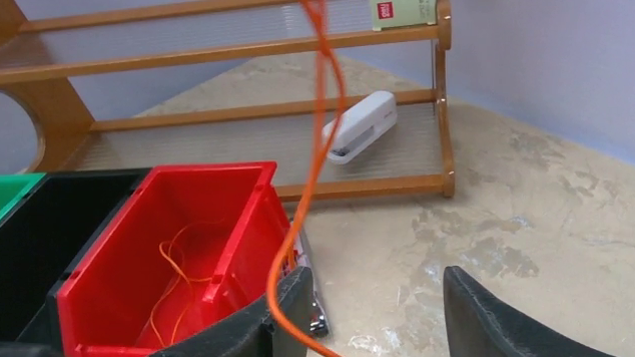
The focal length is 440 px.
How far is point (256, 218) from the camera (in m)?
0.33
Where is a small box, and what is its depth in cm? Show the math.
Location: (401, 1)
Endpoints: (371, 6), (435, 6)
Span in the image = 435 - 371 = 64 px
True span ≈ 5.3 cm
Depth = focal length · true span / span in the image = 440 · 5.3 / 64 = 36.4 cm
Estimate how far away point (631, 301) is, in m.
0.34
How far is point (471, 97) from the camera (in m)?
0.57
